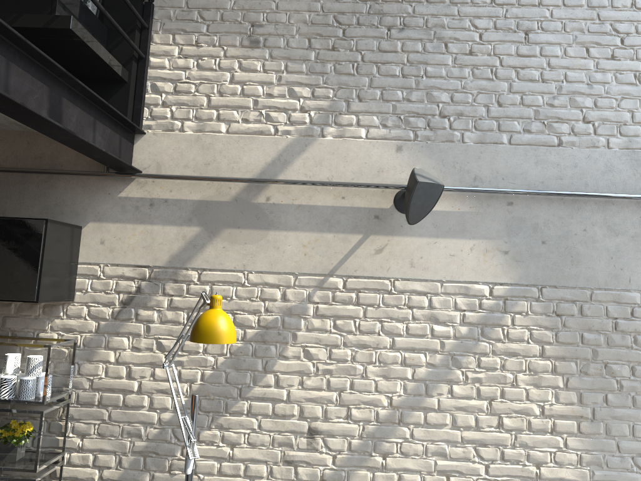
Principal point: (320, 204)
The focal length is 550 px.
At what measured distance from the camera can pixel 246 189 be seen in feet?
10.4

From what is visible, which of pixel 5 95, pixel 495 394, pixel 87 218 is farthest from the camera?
pixel 87 218

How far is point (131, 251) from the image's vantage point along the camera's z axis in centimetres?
314

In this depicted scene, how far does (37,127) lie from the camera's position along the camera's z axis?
7.52ft

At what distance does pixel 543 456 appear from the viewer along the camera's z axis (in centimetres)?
291

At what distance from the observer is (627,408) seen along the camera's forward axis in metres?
2.94

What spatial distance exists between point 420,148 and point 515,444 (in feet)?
5.49

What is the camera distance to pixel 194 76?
328 cm

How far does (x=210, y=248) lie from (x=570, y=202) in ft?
6.68

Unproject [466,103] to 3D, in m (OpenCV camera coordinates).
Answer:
(0.84, -0.59, 3.20)

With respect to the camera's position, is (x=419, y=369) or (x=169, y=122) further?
(x=169, y=122)

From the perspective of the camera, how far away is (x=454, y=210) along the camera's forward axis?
3.11 metres

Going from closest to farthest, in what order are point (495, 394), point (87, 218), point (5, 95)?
point (5, 95)
point (495, 394)
point (87, 218)

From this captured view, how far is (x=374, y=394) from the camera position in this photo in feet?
9.80

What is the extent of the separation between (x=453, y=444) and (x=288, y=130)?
1.94 m

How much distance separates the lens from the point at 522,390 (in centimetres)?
296

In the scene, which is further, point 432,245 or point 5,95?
point 432,245

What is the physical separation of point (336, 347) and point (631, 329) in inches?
62.9

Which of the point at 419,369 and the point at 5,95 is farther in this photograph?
the point at 419,369

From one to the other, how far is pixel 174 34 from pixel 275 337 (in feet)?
6.18

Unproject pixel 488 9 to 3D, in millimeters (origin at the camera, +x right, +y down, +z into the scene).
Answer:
(994, -1155, 3276)

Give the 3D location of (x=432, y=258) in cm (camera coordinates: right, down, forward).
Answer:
(62, 30, 308)

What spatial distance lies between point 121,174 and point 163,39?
2.80 ft
